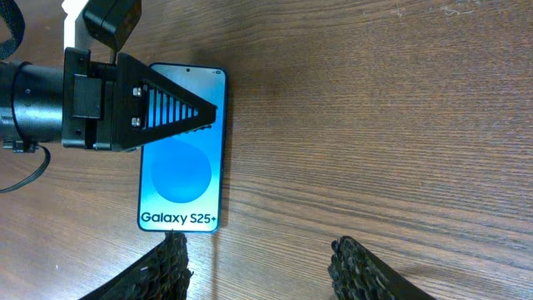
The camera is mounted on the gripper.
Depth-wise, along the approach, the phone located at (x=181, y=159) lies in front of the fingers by 0.16 metres.
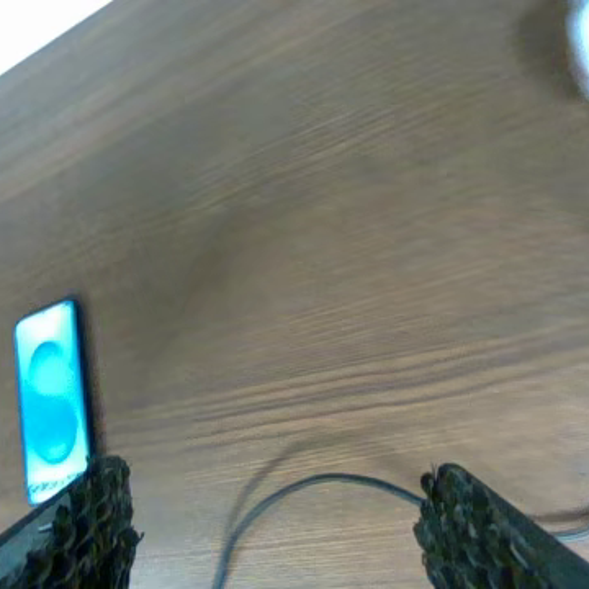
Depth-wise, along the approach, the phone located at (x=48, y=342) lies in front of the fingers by 0.32 metres.
